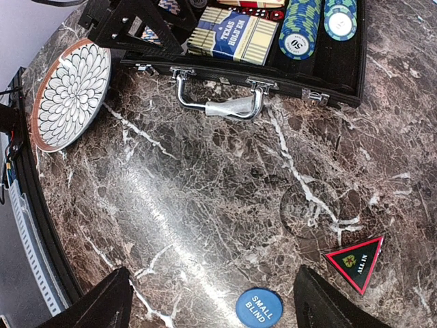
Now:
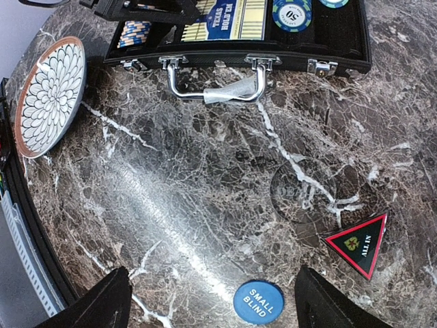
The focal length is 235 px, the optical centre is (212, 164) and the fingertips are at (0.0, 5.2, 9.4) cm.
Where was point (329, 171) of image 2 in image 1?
[335, 193]
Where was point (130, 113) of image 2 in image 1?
[152, 120]
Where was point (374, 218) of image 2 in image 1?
[371, 239]
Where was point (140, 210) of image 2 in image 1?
[154, 213]
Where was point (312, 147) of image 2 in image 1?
[321, 170]
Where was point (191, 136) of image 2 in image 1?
[210, 149]
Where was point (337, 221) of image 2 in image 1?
[337, 239]
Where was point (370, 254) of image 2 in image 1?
[365, 272]
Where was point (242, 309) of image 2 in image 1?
[243, 314]
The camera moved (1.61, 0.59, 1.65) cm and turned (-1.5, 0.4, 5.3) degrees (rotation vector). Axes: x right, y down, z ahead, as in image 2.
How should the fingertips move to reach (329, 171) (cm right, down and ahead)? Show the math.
Same point in image 1: (335, 193)
Lens distortion: too large to triangulate
Estimated depth ≈ 19.1 cm
Right of the camera ≈ 10.4 cm
Down from the camera ≈ 0.6 cm
Offset = (right, down, depth) - fingertips = (10.4, 0.6, 19.1) - (0.0, 5.2, 9.4) = (10.4, -4.6, 9.7) cm
Between the fingers? no
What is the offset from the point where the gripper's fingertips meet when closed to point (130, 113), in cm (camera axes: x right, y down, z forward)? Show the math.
Same point in image 1: (152, 120)
Lens distortion: too large to triangulate
Estimated depth ≈ 26.9 cm
Right of the camera ≈ -9.9 cm
Down from the camera ≈ -6.2 cm
Offset = (right, down, depth) - fingertips = (-9.9, -6.2, 26.9) - (0.0, 5.2, 9.4) = (-9.9, -11.4, 17.5) cm
Between the fingers? no
